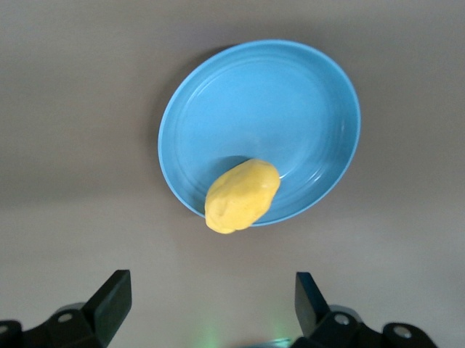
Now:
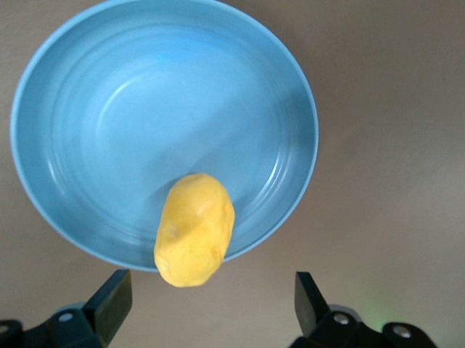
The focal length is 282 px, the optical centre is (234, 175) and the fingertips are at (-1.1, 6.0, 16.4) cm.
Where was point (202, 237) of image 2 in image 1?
[258, 203]
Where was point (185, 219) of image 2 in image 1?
[255, 186]
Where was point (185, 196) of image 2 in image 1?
[262, 172]
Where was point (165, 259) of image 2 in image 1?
[224, 205]
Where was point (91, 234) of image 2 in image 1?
[168, 163]
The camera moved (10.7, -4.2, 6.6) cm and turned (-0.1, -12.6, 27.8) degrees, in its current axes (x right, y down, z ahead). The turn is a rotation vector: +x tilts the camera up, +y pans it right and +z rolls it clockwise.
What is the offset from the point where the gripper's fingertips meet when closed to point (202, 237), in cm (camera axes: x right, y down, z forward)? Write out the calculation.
Match in image 1: (258, 203)
Lens distortion: small
Without the rotation = (258, 203) rotated by (0.1, 12.6, -27.8) degrees = (331, 173)
Disparity in x = 331 − 202 = 129 px
Pixels from centre = 331 − 234 = 97 px
Depth = (focal length × move right − pixels from centre × move ahead) ÷ disparity = (282 × 10.7 − 97 × 6.6) ÷ 129 = (3017.4 − 640.2) ÷ 129 = 2377.2 ÷ 129 = 18.4 cm
Right of the camera = (x − centre x) × depth ÷ focal length = (202 − 234) × 18.4 ÷ 282 = -2.1 cm
Down from the camera = (y − centre y) × depth ÷ focal length = (237 − 175) × 18.4 ÷ 282 = 4.0 cm
From the fingertips = (right, down, depth) − fingertips = (-2.1, 4.0, 18.4) − (-1.1, 6.0, 16.4) = (-1.0, -2.0, 2.0) cm
Is that point where the fingertips would close? no
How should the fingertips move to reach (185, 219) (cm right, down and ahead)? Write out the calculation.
Match in image 1: (255, 186)
Lens distortion: small
Without the rotation = (255, 186) rotated by (0.1, 12.6, -27.8) degrees = (320, 159)
Disparity in x = 320 − 185 = 135 px
Pixels from centre = 320 − 234 = 86 px
Depth = (focal length × move right − pixels from centre × move ahead) ÷ disparity = (282 × 10.7 − 86 × 6.6) ÷ 135 = (3017.4 − 567.6) ÷ 135 = 2449.8 ÷ 135 = 18.1 cm
Right of the camera = (x − centre x) × depth ÷ focal length = (185 − 234) × 18.1 ÷ 282 = -3.1 cm
Down from the camera = (y − centre y) × depth ÷ focal length = (219 − 175) × 18.1 ÷ 282 = 2.8 cm
From the fingertips = (right, down, depth) − fingertips = (-3.1, 2.8, 18.1) − (-1.1, 6.0, 16.4) = (-2.0, -3.2, 1.7) cm
Is that point where the fingertips would close? no
